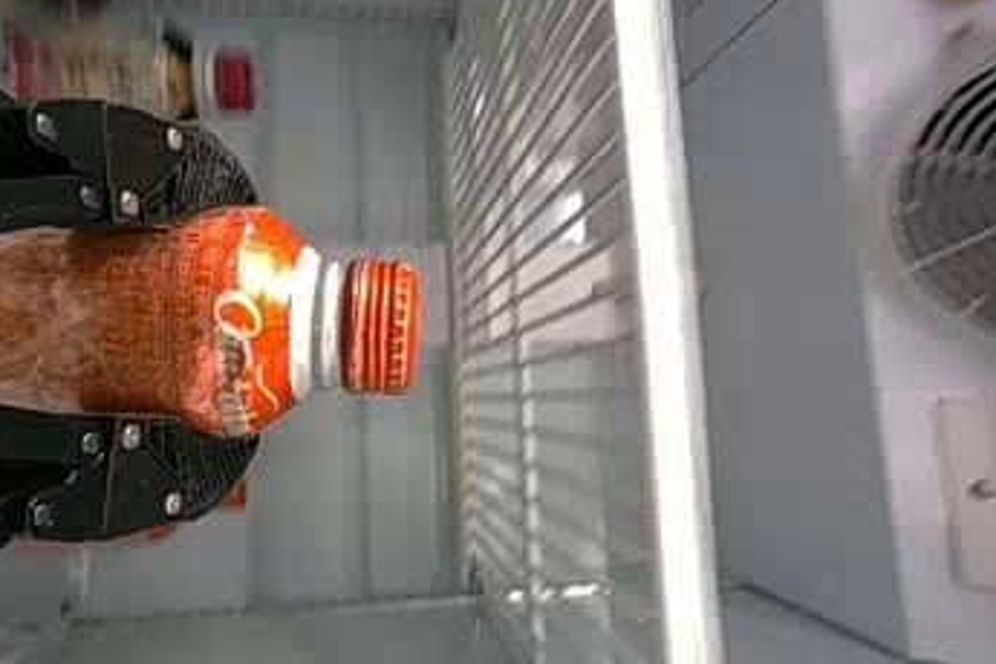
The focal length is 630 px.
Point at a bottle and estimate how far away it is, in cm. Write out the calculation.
Location: (197, 321)
Edges: (174, 229), (174, 414)
Size in pixels = 414 - 229 = 185 px
Real size ≈ 4.3 cm
Depth = focal length * real size / size in pixels = 630 * 4.3 / 185 = 14.6 cm
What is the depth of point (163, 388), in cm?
14.4
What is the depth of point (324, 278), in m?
0.164
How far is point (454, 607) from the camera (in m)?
0.442
